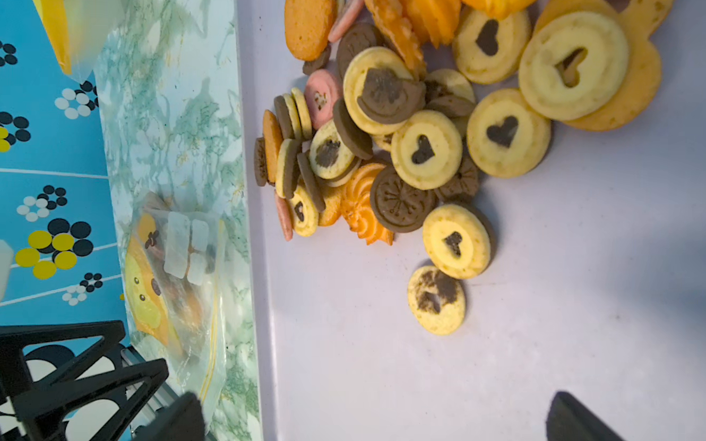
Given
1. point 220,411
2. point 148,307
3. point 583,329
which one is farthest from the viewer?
point 148,307

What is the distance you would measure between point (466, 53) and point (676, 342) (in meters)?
0.116

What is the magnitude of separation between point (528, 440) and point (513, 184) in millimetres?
99

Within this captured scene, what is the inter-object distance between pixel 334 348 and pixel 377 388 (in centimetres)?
3.7

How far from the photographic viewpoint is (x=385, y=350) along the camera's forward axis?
0.198 metres

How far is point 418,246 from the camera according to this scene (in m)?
0.174

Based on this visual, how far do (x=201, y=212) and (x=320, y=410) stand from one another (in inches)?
7.62

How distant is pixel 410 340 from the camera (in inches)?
7.26

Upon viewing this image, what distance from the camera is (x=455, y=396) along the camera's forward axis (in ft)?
0.558

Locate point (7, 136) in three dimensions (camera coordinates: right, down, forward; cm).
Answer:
(-52.0, -11.9, 55.1)

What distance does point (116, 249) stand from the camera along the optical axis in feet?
2.192

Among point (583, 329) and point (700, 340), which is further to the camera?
point (583, 329)

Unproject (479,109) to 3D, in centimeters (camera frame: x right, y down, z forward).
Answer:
(4.8, -4.0, 13.3)

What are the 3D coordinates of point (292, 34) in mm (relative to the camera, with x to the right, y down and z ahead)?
(-33, -96, 196)

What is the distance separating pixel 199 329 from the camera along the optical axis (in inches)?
14.04

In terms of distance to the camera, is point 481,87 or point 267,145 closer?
point 481,87

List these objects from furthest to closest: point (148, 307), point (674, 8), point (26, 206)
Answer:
point (26, 206) → point (148, 307) → point (674, 8)

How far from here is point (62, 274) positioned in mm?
616

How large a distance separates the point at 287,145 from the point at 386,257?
7.7 cm

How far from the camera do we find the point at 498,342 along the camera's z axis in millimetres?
152

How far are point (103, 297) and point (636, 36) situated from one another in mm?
792

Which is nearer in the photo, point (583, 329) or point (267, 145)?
point (583, 329)

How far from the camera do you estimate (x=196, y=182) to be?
0.336 m
